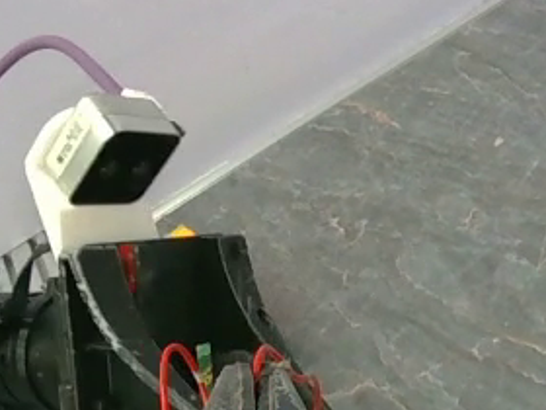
Please tell me the depth of pixel 10,34 as seen from the camera. Round it.
approximately 65 cm
Check if pixel 217,241 is closer to camera than pixel 90,36. Reply YES or NO.
YES
Which object lies further away from the lens, pixel 336,332 or pixel 504,38?
pixel 504,38
Estimate how far from the lens pixel 424,348 is. Round it.
approximately 53 cm
Give me the range from the camera to pixel 353,30. Round it.
approximately 79 cm
